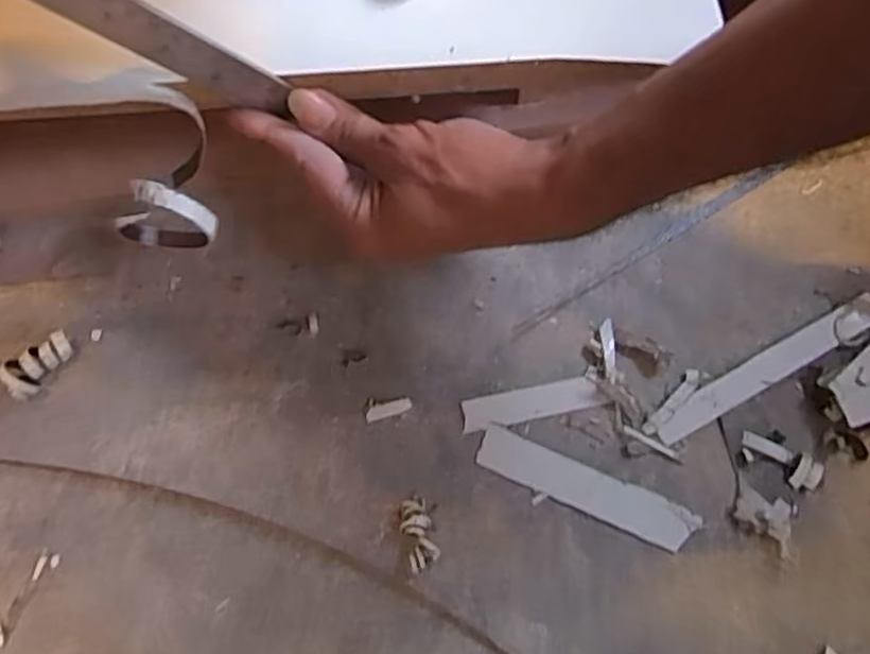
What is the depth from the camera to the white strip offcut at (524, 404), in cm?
41.0
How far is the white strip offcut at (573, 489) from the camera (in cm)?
39.0
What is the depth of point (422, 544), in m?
0.369
